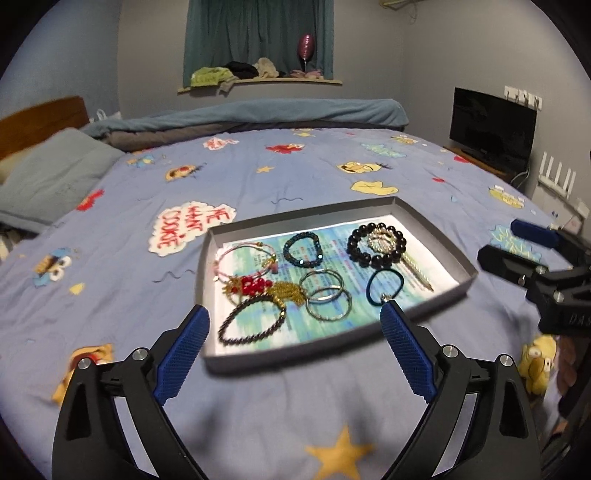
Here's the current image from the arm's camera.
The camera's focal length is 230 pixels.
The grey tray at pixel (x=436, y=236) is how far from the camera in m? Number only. 0.27
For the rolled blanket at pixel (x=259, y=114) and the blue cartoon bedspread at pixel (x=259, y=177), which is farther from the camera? rolled blanket
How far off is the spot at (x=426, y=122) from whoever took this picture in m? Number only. 1.64
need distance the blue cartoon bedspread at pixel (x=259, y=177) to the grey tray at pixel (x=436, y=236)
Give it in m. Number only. 0.40
